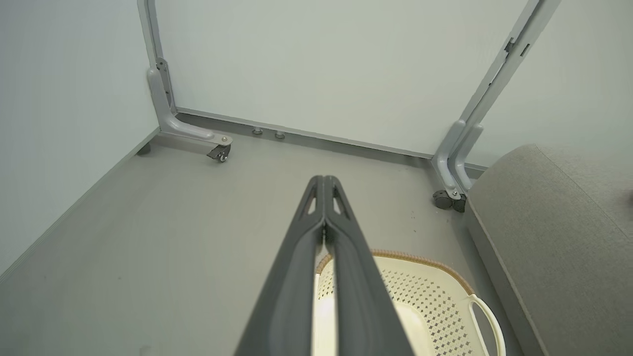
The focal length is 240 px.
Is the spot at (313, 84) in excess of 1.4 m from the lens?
No

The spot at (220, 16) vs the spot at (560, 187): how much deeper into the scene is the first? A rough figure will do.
About 0.17 m

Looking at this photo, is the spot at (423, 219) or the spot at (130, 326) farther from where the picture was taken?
The spot at (423, 219)

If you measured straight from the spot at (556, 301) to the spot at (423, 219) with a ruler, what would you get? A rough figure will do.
About 0.37 m

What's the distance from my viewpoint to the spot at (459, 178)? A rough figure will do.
About 0.84 m

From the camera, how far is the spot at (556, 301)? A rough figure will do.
About 0.40 m

